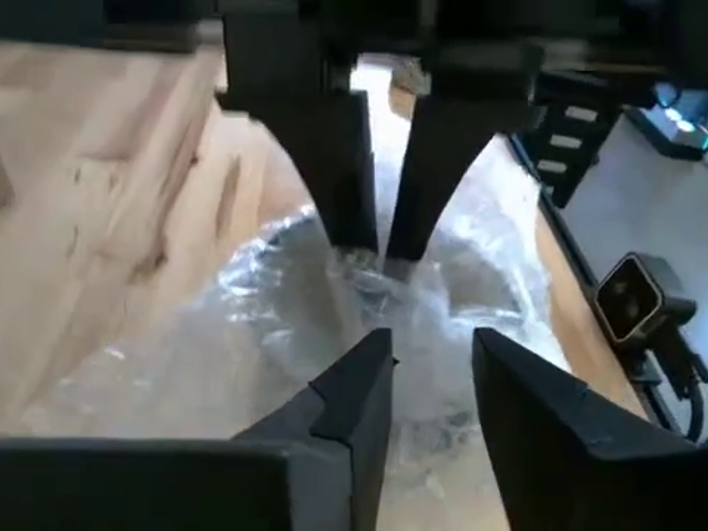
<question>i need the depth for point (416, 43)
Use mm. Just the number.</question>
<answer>114</answer>
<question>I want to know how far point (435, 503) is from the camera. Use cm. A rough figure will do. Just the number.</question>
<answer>21</answer>
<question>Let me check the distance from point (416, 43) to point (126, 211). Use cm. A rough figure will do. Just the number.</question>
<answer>25</answer>
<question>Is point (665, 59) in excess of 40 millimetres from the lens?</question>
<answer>yes</answer>
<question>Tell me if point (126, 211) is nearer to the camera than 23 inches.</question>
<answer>yes</answer>
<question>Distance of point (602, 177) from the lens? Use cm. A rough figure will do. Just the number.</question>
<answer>199</answer>
